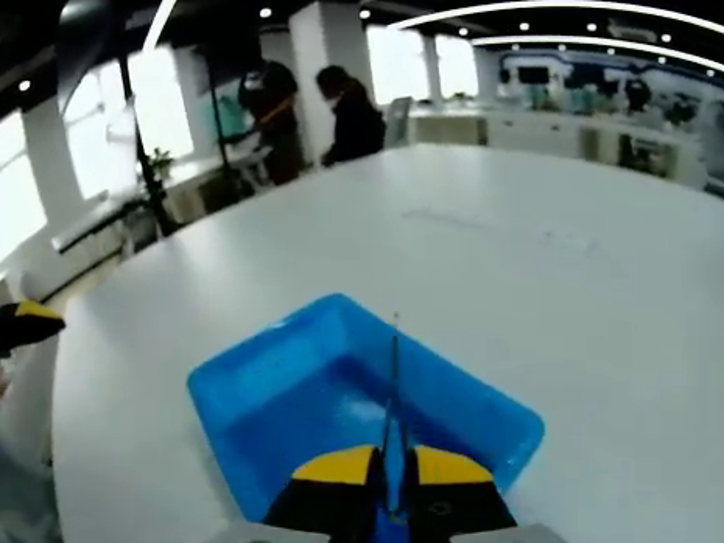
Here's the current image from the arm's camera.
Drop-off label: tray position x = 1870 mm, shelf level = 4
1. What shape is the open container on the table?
It is roughly rectangular with rounded corners and raised sides.
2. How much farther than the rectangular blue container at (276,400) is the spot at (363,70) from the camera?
3379 mm
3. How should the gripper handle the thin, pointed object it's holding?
Keep a steady grip on it and move slowly so its narrow end doesn't hit anything.
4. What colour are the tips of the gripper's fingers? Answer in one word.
Yellow
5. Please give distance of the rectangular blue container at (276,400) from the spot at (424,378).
112 mm
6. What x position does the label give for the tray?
1870 mm
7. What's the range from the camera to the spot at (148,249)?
622 mm
